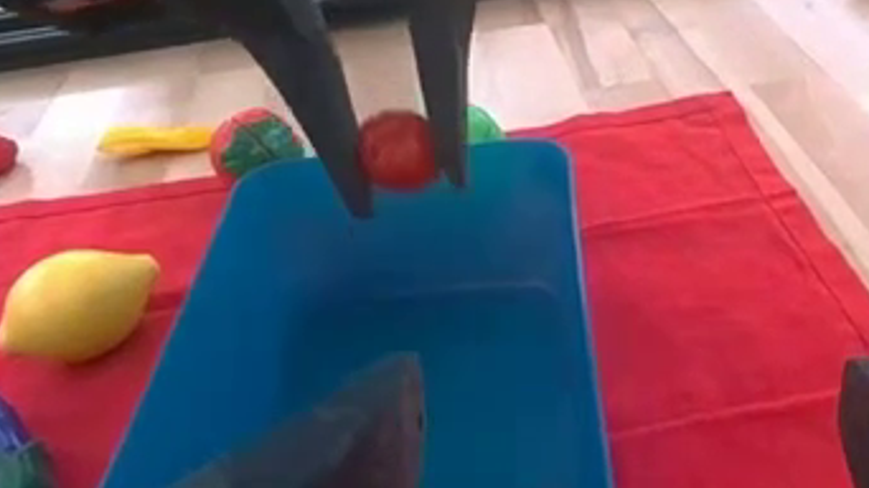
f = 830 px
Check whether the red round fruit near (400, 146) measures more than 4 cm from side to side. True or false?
False

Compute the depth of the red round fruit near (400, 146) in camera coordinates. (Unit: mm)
Around 236 mm

